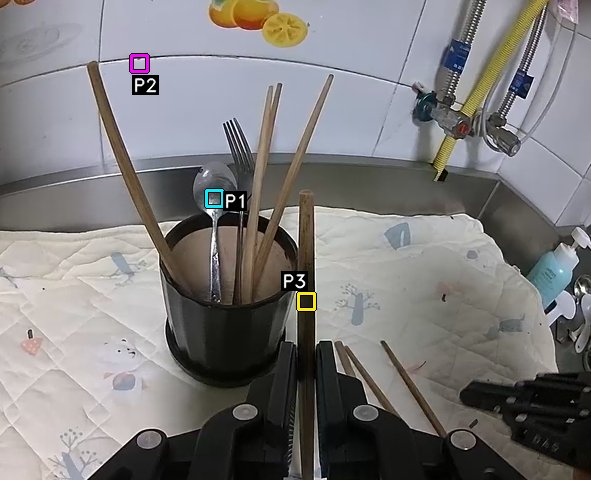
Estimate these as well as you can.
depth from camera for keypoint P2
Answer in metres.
Around 0.236 m.

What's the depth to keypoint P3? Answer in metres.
Around 0.130 m.

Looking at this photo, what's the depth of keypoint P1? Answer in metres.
Around 0.263 m.

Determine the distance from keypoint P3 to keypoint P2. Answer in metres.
Around 0.266 m.

